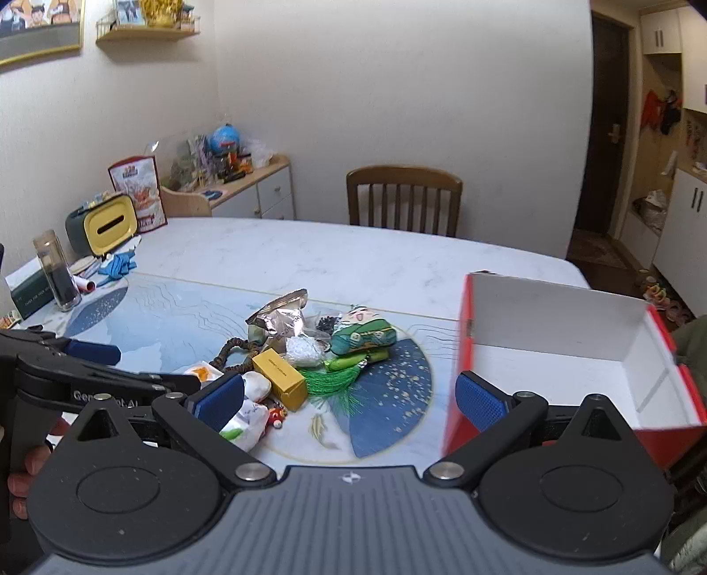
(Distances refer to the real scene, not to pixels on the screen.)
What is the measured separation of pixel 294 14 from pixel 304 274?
1197mm

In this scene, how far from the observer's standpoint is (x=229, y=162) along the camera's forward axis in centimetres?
118.9

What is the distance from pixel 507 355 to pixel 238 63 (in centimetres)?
151.8

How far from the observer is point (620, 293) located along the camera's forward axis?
1.746m

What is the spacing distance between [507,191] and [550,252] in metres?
0.357

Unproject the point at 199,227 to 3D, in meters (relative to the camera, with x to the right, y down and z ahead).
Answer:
(-0.415, -0.186, 0.833)

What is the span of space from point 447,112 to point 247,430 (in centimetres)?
125.8

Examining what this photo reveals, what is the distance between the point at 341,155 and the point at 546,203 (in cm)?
89.3

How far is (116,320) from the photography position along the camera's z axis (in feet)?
1.622

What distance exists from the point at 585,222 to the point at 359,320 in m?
3.065

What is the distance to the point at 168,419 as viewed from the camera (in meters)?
0.070

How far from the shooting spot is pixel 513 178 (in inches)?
45.82

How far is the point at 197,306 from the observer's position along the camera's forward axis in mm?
527

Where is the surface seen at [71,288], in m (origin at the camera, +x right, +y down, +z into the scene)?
(-0.603, -0.015, 0.527)

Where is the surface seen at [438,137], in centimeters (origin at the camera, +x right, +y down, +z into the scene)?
(34.6, -62.0, 116.5)

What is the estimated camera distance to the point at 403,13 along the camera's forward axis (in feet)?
2.971

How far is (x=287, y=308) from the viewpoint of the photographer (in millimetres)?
434

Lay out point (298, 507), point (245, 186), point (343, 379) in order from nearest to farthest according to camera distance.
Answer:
point (298, 507) < point (343, 379) < point (245, 186)

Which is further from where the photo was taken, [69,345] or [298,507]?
[69,345]

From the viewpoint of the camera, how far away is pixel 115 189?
2.535 ft

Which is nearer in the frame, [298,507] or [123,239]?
[298,507]

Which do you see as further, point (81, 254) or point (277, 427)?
point (81, 254)

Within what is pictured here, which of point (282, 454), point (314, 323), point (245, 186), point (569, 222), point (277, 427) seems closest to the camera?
point (282, 454)
